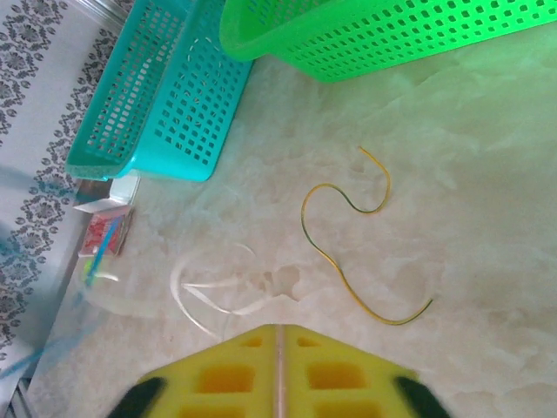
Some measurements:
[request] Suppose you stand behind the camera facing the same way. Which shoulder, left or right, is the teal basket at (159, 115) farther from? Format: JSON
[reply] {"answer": "right"}
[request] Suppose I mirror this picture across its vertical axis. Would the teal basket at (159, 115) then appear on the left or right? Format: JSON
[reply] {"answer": "right"}
